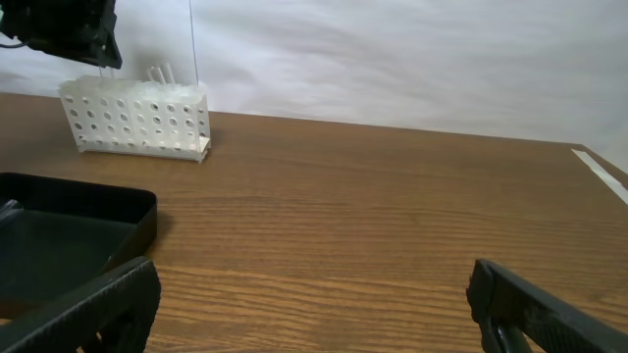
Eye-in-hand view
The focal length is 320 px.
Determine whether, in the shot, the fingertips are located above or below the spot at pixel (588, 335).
above
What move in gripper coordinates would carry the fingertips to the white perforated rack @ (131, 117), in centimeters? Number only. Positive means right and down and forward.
(-25.0, 5.7, 34.2)
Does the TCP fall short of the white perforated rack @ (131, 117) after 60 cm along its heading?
no
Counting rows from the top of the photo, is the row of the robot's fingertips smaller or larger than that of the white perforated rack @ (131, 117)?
larger
